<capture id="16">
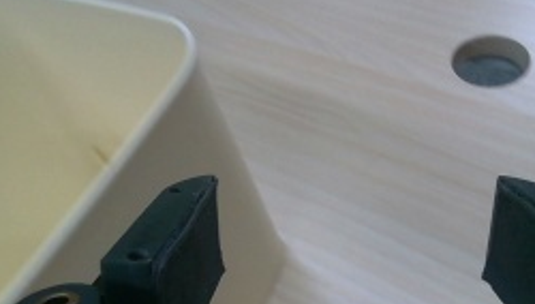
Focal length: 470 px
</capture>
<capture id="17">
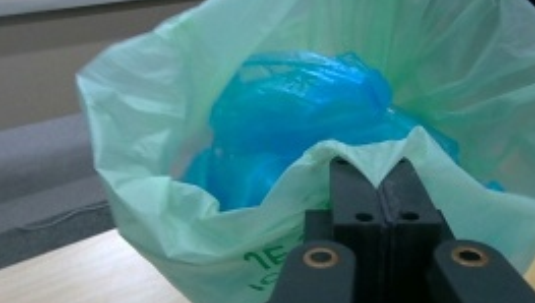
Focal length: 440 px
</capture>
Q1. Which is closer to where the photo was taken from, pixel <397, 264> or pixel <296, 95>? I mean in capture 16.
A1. pixel <397, 264>

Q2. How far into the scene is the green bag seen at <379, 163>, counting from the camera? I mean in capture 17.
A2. 9.7 cm

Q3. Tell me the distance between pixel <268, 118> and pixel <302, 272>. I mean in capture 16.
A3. 11.7 cm

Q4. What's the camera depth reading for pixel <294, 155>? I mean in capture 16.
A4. 29.9 cm

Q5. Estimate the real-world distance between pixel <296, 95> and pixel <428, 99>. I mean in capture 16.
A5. 9.1 cm

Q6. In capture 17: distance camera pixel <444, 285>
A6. 6.3 cm

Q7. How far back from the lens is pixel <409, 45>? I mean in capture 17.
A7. 22.6 cm

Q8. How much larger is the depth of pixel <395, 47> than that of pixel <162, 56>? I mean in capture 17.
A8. 5.2 cm

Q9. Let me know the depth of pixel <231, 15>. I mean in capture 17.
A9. 19.1 cm

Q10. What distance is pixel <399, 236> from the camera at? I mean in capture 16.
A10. 24.6 cm

